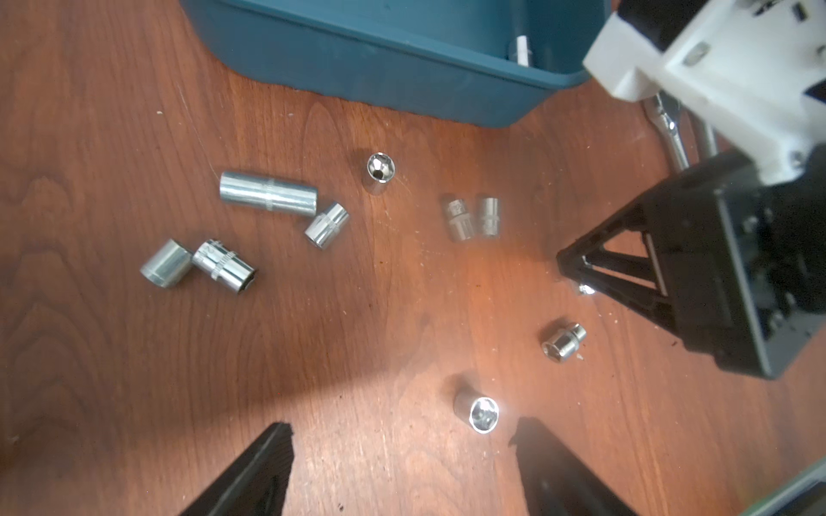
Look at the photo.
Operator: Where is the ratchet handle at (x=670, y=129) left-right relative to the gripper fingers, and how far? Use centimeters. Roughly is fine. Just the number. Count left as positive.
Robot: -24
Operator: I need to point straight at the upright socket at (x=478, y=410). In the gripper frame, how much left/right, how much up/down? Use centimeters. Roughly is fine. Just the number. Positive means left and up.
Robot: (-4, -7)
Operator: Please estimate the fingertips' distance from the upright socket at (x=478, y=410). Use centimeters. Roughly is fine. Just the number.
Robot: 10
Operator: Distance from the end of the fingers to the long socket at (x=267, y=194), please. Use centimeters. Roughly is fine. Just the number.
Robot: 13
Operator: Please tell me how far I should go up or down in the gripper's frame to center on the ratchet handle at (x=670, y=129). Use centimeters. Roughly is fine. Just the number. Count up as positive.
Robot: 7
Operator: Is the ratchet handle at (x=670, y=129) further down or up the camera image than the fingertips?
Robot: up
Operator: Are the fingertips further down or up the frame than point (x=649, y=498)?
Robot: up
